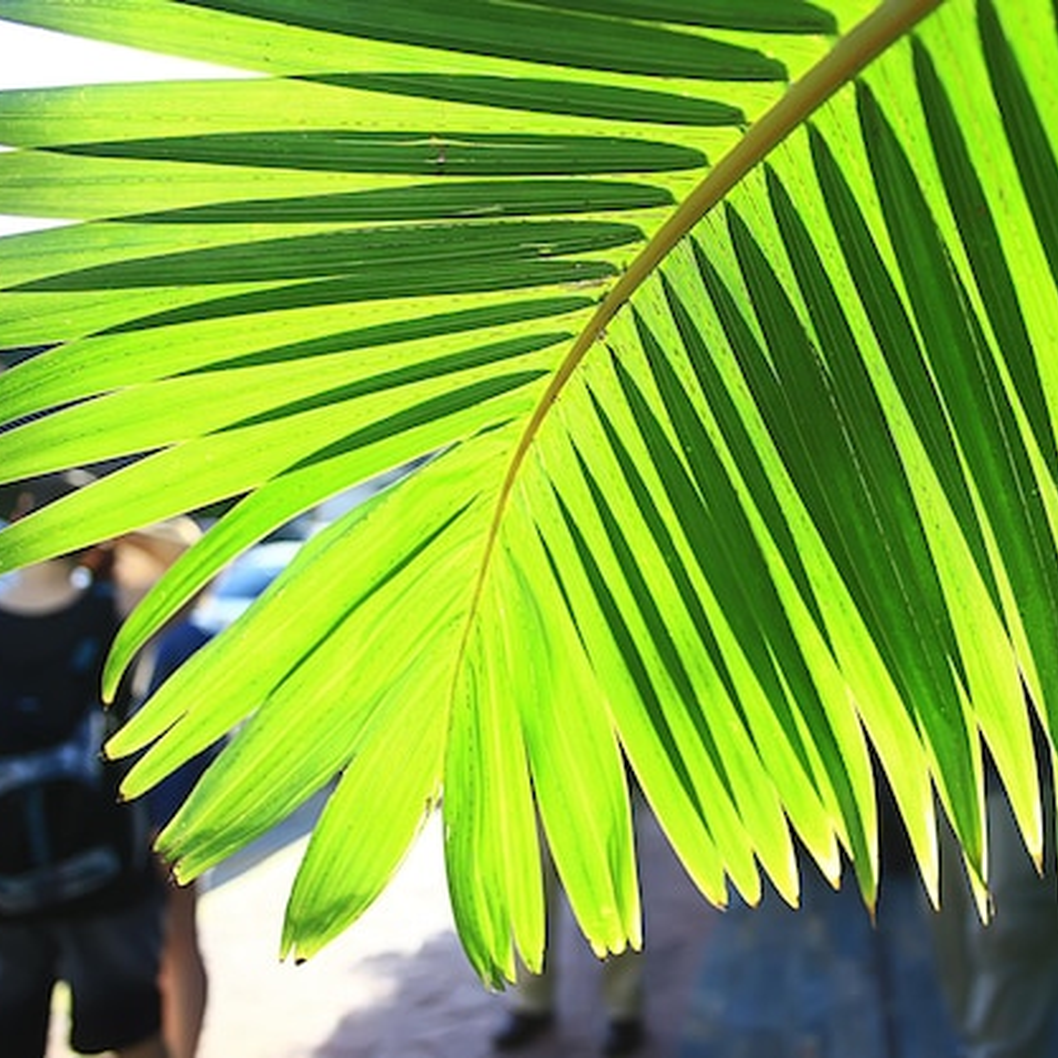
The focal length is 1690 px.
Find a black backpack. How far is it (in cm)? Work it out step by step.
Position in the image: (34, 764)
Opposite edges: (24, 615), (44, 914)
Size in pixels = sqrt((44 - 24)^2 + (914 - 615)^2) = 300 px
Physical size: about 46.0 cm
Depth = focal length * physical size / size in pixels = 1690 * 46.0 / 300 = 259.1 cm
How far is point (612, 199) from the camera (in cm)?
145.4
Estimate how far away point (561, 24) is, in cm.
141.9
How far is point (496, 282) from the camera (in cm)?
146.2
